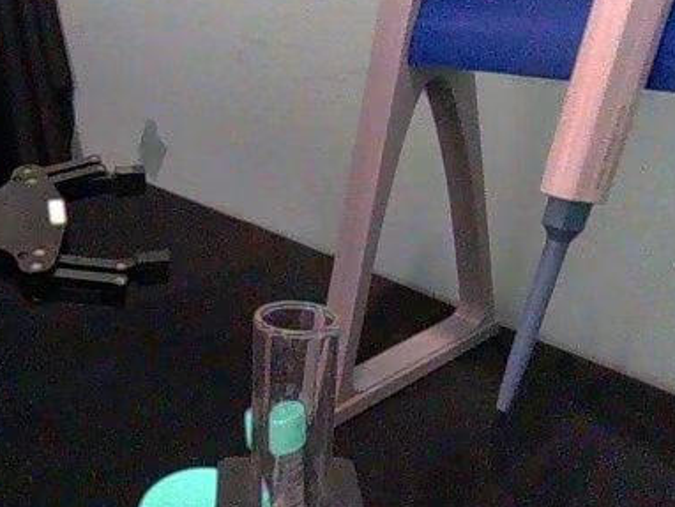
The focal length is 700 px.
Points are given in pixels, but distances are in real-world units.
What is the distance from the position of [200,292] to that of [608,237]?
311 mm

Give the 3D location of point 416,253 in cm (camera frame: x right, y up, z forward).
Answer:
(6.2, 0.0, 57.9)

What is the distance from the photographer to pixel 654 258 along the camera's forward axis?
44.1cm

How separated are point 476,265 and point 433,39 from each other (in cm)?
17.5

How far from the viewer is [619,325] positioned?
468 millimetres

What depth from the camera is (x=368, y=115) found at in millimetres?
376

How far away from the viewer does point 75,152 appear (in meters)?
0.98

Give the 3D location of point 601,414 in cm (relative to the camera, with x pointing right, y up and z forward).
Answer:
(15.4, -9.5, 42.9)

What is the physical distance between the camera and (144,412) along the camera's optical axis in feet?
1.39

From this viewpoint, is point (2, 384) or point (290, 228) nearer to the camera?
point (2, 384)

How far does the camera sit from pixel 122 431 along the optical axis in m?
0.41

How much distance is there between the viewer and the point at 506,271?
20.32 inches

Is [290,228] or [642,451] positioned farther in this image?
[290,228]

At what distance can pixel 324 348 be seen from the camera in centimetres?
13.6

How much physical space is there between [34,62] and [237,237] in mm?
437

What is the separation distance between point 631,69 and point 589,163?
0.120 feet

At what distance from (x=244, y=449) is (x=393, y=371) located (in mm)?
108

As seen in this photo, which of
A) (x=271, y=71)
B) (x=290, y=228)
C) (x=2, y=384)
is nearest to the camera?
(x=2, y=384)

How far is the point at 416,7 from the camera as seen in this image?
360mm

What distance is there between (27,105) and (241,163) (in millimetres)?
388

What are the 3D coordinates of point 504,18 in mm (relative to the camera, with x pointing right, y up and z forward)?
(76, 108, 331)

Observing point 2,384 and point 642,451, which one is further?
point 2,384

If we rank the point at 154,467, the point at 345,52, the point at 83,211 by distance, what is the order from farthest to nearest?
the point at 83,211
the point at 345,52
the point at 154,467
